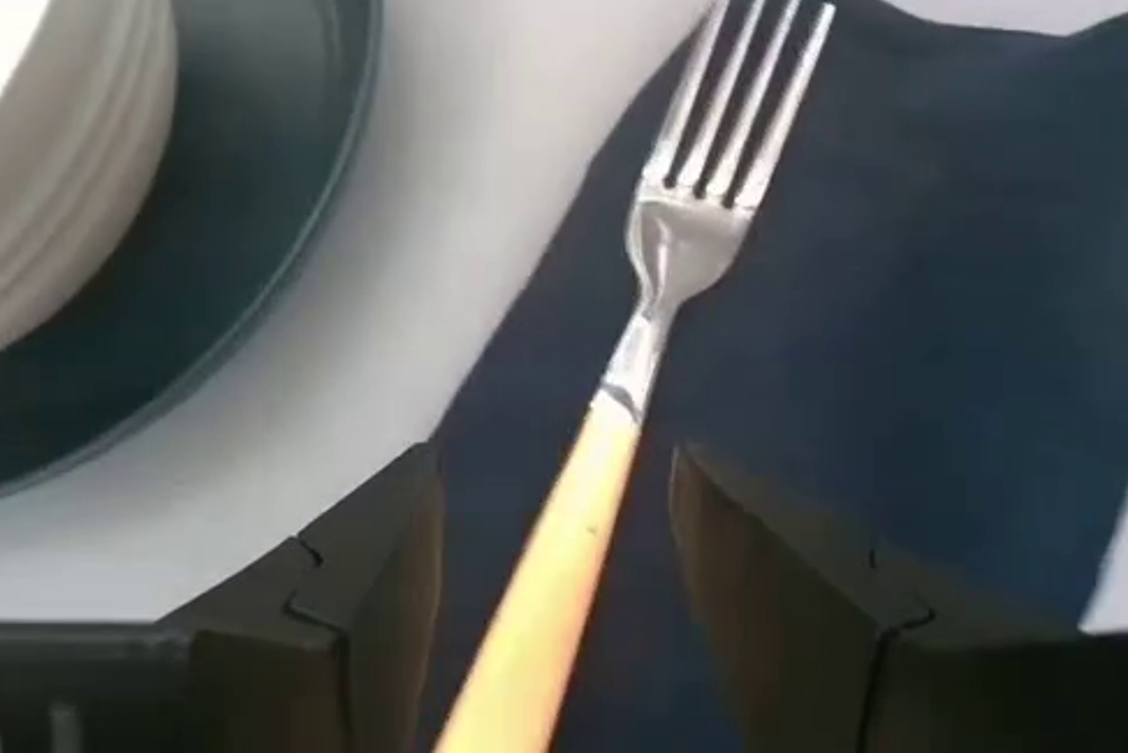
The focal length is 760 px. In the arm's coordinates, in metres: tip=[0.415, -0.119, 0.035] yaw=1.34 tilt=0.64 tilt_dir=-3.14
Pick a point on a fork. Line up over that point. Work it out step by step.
Fork: pixel (638, 353)
Spot straight below the gripper: (574, 485)
Offset right in the picture ~ 0.012 m
Offset up in the picture ~ 0.026 m
Picture right, in the arm's axes = (cos(yaw), sin(yaw)) = (cos(1.34), sin(1.34)) = (0.229, 0.973)
Picture up, in the arm's axes = (-sin(yaw), cos(yaw)) = (-0.973, 0.229)
Move = offset right * picture right + offset up * picture up = 0.012 * (0.229, 0.973) + 0.026 * (-0.973, 0.229) = (-0.023, 0.018) m
Target = tip + move = (0.415, -0.119) + (-0.023, 0.018) = (0.392, -0.101) m
Distance to move = sqrt((-0.023)**2 + 0.018**2) = 0.029 m
Lined up already (within 0.02 m)? 0.029 >= 0.02, so no
